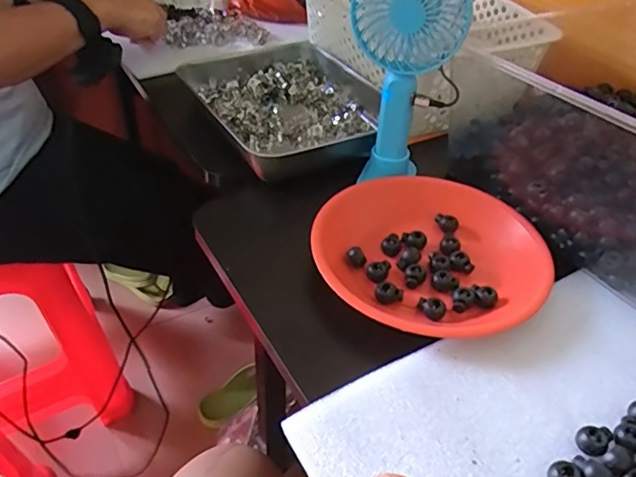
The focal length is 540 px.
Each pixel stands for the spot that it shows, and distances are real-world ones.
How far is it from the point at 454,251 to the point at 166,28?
57.0 centimetres

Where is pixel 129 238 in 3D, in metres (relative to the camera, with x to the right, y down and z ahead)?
(-0.339, 0.001, 0.973)

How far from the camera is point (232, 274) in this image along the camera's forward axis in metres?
0.578

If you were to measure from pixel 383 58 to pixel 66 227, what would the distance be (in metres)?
0.611

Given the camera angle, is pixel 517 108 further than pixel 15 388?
No

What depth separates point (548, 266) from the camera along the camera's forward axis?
0.434 metres

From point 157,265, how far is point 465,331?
84.0 centimetres

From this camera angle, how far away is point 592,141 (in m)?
0.499

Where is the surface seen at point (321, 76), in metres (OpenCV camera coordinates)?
(0.005, -0.214, 0.714)

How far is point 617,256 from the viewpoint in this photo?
0.433 metres

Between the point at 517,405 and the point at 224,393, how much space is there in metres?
0.915

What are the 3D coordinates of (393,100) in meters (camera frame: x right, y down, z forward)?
(0.070, -0.129, 0.504)

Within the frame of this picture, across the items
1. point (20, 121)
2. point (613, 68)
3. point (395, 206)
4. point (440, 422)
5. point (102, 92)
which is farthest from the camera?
point (102, 92)

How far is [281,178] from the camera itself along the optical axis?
1.811 ft

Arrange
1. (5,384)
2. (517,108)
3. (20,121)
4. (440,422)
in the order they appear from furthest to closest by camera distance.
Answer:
1. (5,384)
2. (20,121)
3. (517,108)
4. (440,422)

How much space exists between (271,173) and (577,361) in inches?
12.62

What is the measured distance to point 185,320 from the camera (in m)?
1.315

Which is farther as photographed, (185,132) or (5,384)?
(5,384)

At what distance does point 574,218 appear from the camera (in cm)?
45.0

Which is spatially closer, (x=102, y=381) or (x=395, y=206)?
(x=395, y=206)

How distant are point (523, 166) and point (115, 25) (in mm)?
510

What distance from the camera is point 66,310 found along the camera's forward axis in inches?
39.45

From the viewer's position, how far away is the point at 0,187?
761 mm
